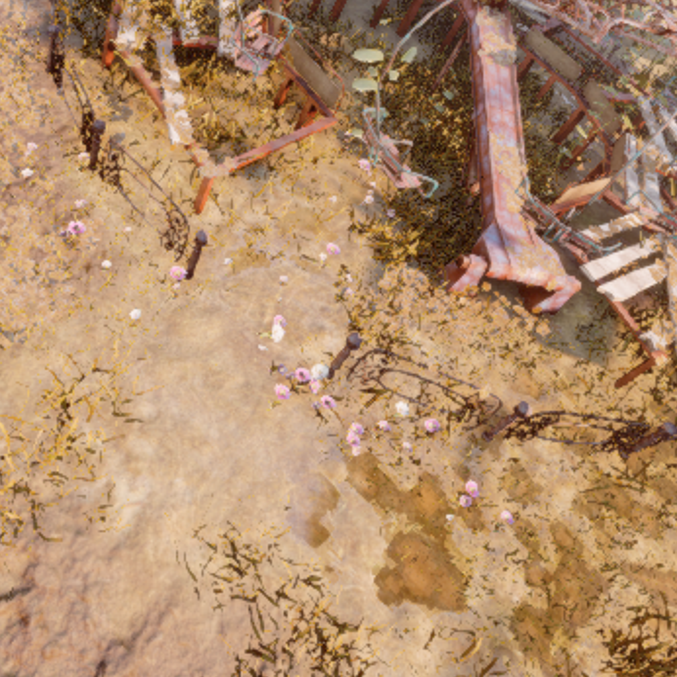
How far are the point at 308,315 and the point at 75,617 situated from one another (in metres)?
4.03

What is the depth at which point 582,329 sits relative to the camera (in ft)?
32.0

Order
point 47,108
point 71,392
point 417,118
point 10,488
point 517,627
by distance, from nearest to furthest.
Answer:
point 10,488
point 71,392
point 517,627
point 47,108
point 417,118

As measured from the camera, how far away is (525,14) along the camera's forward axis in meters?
16.5

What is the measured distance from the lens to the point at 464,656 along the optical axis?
6.09m

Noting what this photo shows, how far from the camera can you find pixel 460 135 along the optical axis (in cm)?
1148

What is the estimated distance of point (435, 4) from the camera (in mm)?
15639

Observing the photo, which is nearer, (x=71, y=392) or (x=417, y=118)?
(x=71, y=392)

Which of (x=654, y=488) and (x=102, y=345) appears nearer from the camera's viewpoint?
(x=102, y=345)

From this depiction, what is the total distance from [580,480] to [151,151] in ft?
22.0

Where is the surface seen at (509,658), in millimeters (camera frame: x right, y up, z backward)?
(1475, -2839, -6397)

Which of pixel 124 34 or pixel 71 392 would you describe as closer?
pixel 71 392

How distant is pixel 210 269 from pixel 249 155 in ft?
5.37

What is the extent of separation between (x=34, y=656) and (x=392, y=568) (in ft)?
10.5

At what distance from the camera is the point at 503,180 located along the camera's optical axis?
9.40 m

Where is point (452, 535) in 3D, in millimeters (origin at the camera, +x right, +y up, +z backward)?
(1082, -1922, -6857)

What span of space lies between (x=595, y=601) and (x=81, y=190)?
283 inches

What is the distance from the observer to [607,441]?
26.9ft

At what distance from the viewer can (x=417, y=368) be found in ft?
26.0

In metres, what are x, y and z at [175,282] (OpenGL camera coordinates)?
(-1.92, 0.67, -7.06)

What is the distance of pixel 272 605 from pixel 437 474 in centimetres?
225

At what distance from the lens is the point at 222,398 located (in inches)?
257

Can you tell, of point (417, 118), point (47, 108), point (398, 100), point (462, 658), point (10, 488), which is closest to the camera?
point (10, 488)
